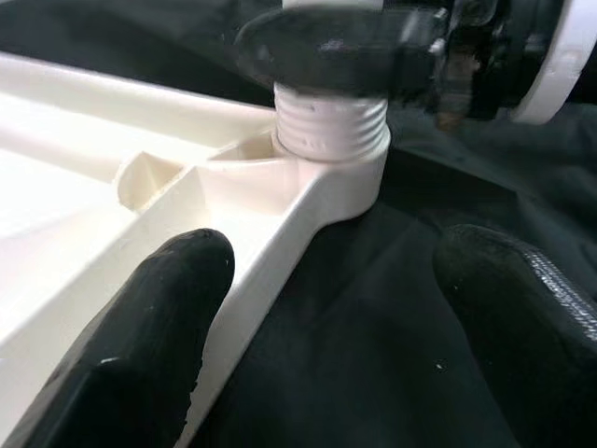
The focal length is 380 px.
please estimate depth for the surface at (x=527, y=276)
(in cm) 6.8 centimeters
Range to the surface at (x=421, y=223), in cm? 17.4 centimeters
Please compute the straight-line distance between the surface at (x=86, y=86) and the surface at (x=468, y=296). (in cm) 24.5 centimeters
dist the surface at (x=421, y=223) to the surface at (x=527, y=276), in cm? 10.8 centimeters
the camera and the surface at (x=86, y=86) more than 10 centimeters apart? yes
Could you tell me how far apart the surface at (x=341, y=318) and the surface at (x=344, y=294) really are, in cm? 1.1 centimeters
What distance separates the surface at (x=401, y=261) from the camera, in cm? 16.1 centimeters
Which lies at a shorter distance from the camera: the surface at (x=468, y=296) or the surface at (x=344, y=294)? the surface at (x=468, y=296)
